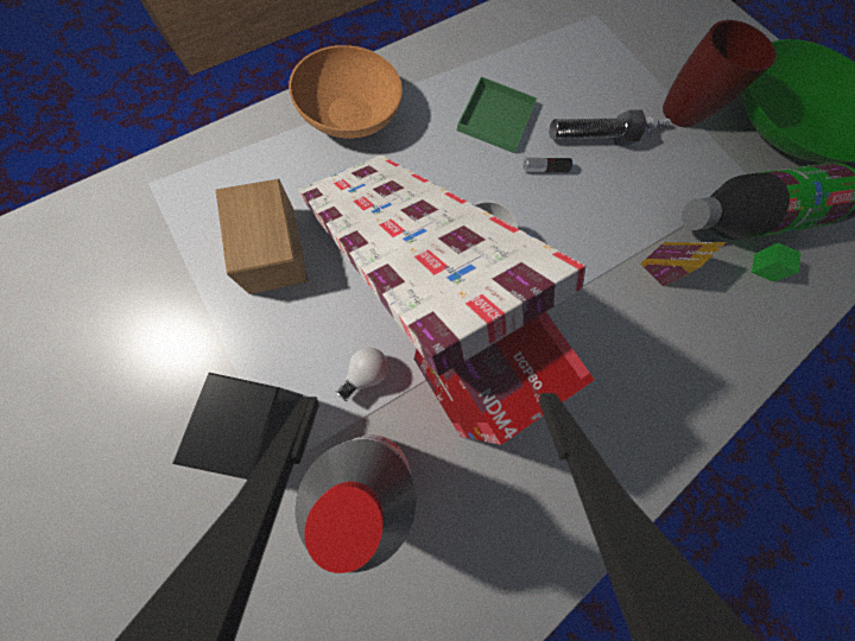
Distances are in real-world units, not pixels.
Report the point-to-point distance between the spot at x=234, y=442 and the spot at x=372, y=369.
approximately 4.0 in
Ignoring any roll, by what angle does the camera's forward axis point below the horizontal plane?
approximately 73°
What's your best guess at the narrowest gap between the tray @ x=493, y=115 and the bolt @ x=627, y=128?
approximately 1.0 in
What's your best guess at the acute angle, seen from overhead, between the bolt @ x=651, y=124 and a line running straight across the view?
approximately 11°
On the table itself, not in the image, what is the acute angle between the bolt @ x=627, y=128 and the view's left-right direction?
approximately 6°
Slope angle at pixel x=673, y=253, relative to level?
approximately 55°
